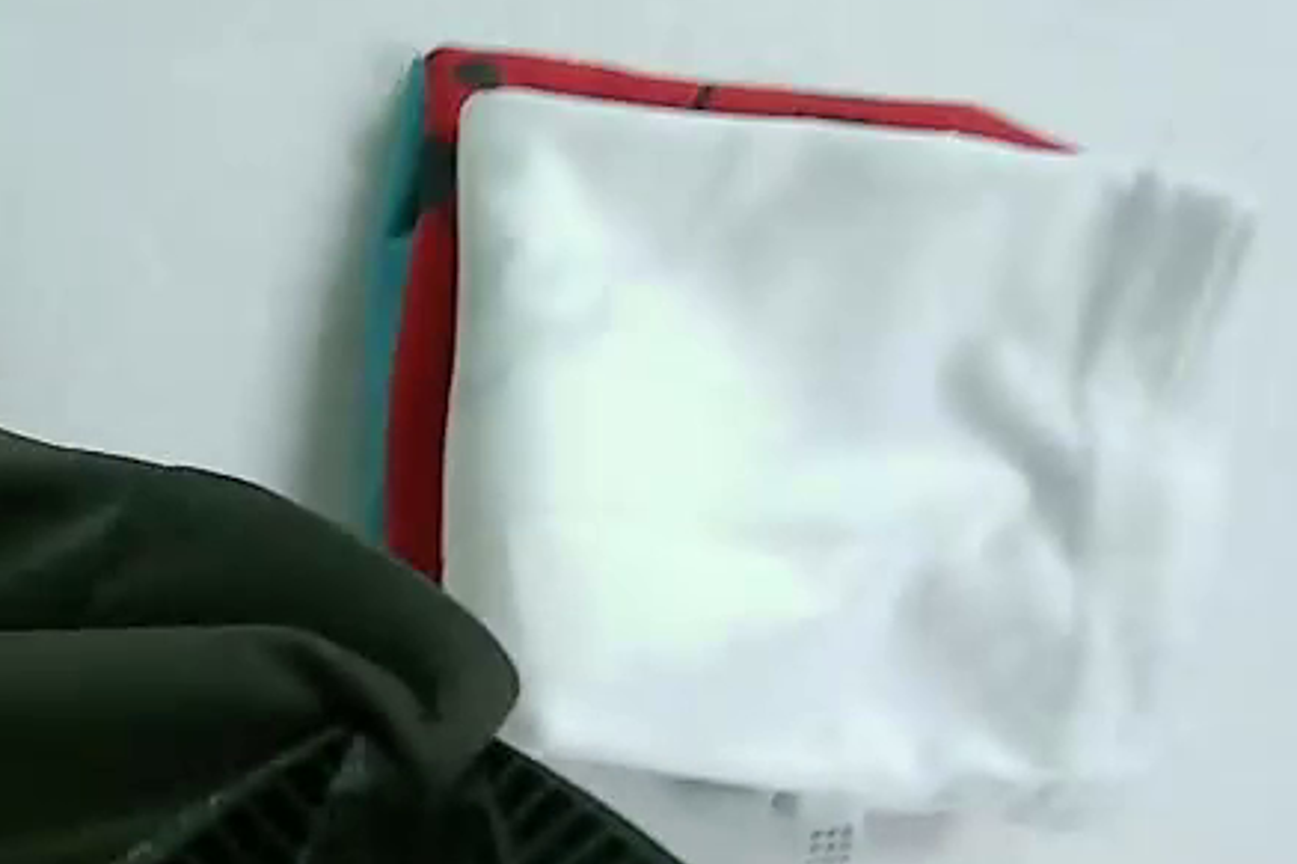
From the camera, how far is the red shirt at (428, 363)?
Options: 32.2 inches | 18.4 inches | 10.5 inches
10.5 inches
need width of the white shirt at (817, 455)
Options: 6.0 inches | 13.1 inches
6.0 inches
Work out how far the white shirt at (817, 455) is from the camera's viewpoint.
Options: 45.4 inches | 21.4 inches | 4.8 inches | 10.1 inches
10.1 inches
